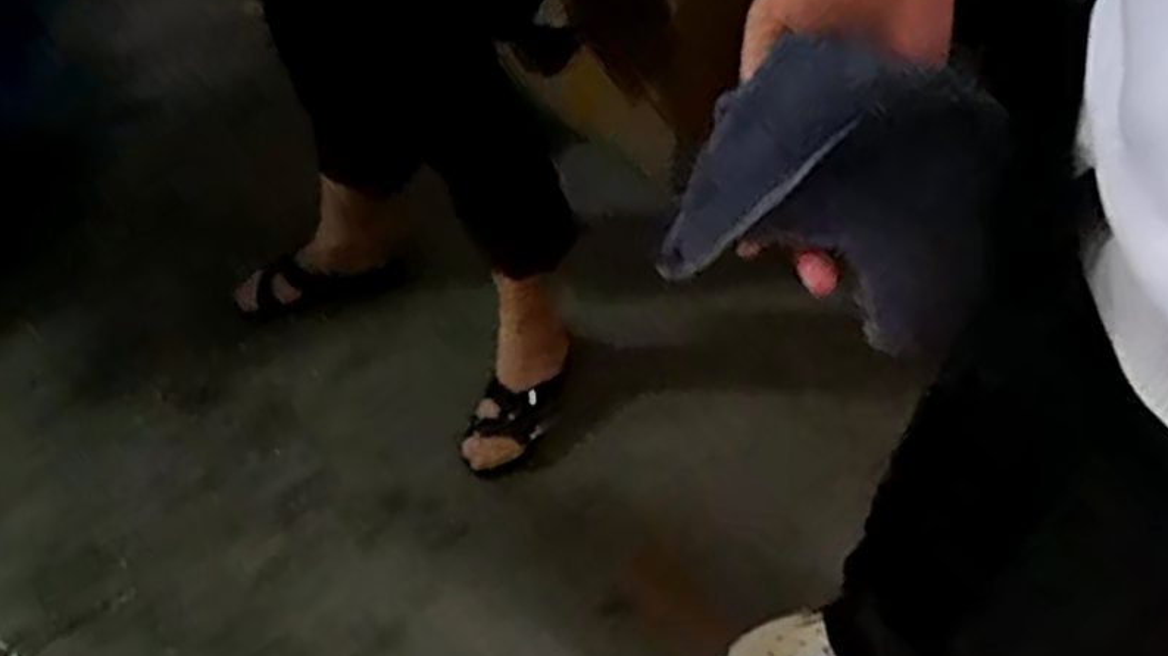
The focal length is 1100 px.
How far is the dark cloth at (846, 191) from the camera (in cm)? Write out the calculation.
Endpoints: (692, 168), (989, 266)
Actual span ~ 14.3 cm
Span in pixels = sqrt((989 - 692)**2 + (266 - 168)**2) = 313 px
Distance from the camera = focal length * actual span / span in pixels = 1100 * 14.3 / 313 = 50.3 cm
